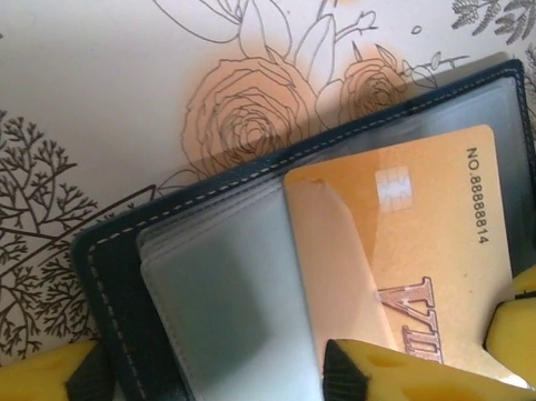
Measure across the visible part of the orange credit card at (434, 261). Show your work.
Real span ≈ 5.4 cm
Endpoints: (302, 279), (507, 252)
Span in pixels = √((507 − 302)² + (279 − 252)²) = 207 px
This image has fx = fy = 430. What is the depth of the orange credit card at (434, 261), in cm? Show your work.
Depth = focal length × real span / span in pixels = 430 × 5.4 / 207 = 11.2 cm
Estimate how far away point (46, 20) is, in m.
0.085
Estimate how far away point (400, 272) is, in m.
0.108
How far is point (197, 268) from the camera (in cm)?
9.6
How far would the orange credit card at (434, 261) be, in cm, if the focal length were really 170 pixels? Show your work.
Depth = focal length × real span / span in pixels = 170 × 5.4 / 207 = 4.4 cm
